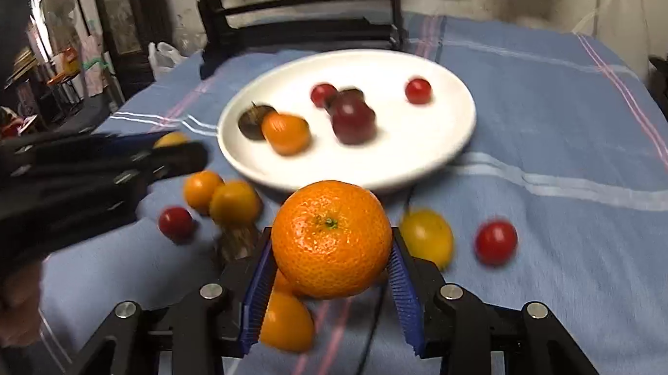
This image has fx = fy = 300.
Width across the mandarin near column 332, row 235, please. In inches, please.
Approximately 1.7 inches

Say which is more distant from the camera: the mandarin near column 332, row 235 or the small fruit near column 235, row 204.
The small fruit

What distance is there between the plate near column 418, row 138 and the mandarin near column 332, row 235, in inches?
Approximately 8.0 inches

